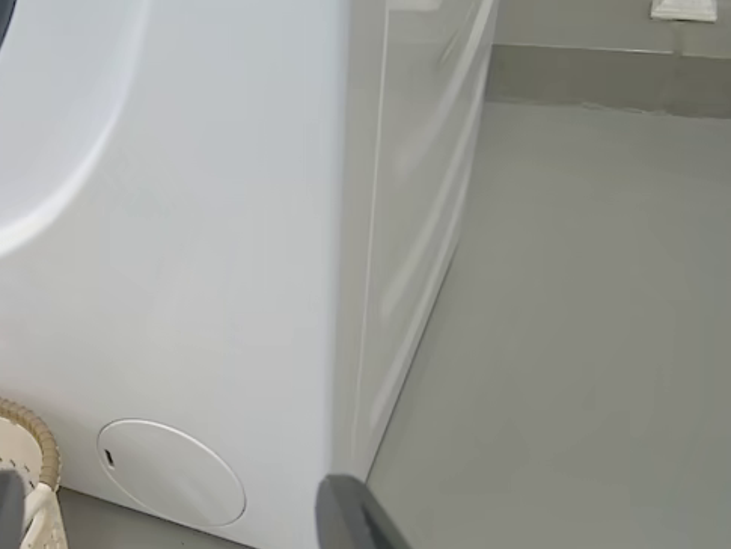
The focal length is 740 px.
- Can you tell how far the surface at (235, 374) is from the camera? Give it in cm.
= 38.7
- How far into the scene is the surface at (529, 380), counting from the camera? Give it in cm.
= 65.6
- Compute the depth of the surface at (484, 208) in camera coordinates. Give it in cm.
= 87.0
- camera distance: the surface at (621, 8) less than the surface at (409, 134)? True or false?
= false
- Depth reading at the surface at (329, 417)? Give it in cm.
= 39.0
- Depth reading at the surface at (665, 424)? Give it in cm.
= 62.2
